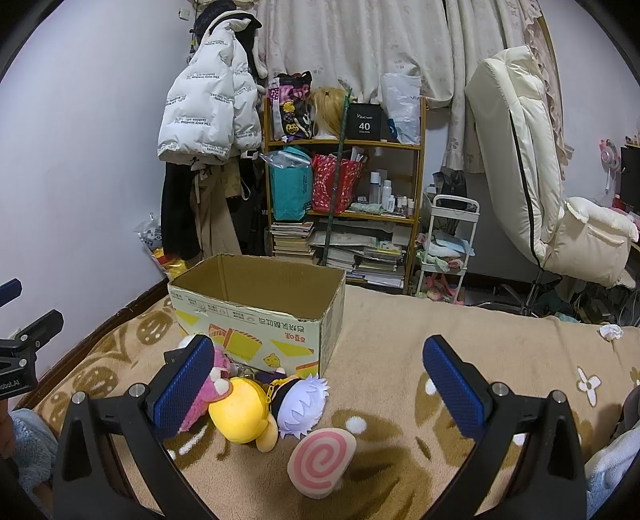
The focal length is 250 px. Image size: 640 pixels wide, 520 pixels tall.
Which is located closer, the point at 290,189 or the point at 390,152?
the point at 290,189

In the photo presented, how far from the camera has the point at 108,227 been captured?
825 mm

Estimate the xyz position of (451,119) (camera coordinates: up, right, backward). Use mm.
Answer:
(694, 627, -899)

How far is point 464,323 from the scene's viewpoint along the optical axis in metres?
0.424

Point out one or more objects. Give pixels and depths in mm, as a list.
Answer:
- pink swirl cushion [322, 460]: 179 mm
- white-haired doll [300, 404]: 236 mm
- yellow plush [240, 412]: 229 mm

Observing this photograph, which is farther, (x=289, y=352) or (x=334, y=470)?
(x=289, y=352)

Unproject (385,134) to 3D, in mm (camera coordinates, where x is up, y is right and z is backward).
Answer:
(563, 286, -931)

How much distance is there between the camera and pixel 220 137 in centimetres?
74.3

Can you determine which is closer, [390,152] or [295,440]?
[295,440]

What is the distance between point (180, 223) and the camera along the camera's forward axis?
3.174 ft

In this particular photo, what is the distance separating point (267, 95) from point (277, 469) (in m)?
1.211

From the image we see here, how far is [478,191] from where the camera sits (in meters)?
1.050

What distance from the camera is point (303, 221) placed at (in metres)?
1.132

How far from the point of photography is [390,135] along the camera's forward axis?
91.8 centimetres

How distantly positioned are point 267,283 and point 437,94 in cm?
112.7

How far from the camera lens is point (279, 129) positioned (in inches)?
37.74

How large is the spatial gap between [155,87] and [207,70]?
522 millimetres

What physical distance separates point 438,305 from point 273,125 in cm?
96.6
